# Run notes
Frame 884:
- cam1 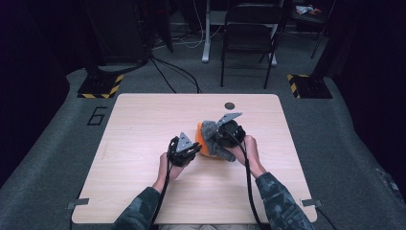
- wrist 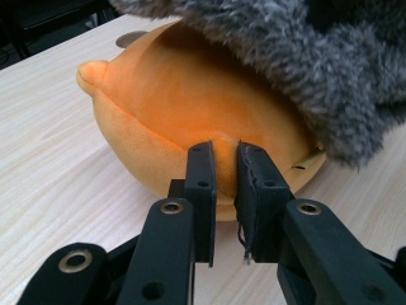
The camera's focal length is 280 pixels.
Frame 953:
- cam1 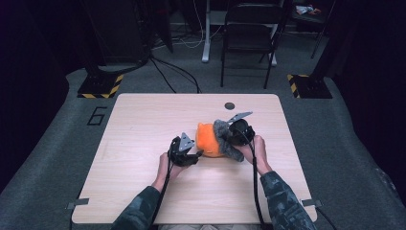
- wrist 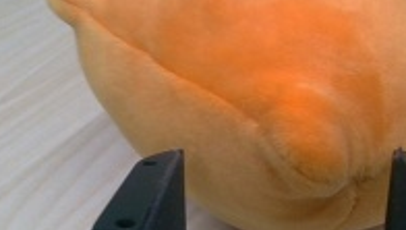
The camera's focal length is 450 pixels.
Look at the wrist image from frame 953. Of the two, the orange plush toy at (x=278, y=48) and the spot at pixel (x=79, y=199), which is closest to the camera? The orange plush toy at (x=278, y=48).
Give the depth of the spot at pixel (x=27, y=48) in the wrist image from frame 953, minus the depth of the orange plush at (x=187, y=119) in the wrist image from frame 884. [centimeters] 18.1 centimeters.
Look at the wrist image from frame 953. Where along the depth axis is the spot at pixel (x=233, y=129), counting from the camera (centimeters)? Around 11.7 centimeters.
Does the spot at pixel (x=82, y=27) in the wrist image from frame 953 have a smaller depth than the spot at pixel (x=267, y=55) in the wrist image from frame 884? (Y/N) N.
